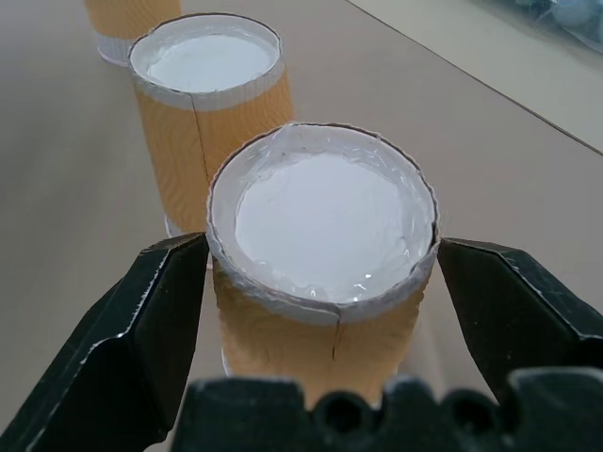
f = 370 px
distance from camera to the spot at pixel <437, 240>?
about 8.5 centimeters
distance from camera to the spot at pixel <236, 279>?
about 7.9 centimeters
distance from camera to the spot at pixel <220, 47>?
about 13.2 centimeters
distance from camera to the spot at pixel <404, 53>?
about 29.0 centimeters
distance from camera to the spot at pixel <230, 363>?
about 10.5 centimeters
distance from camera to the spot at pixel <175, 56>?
about 12.8 centimeters
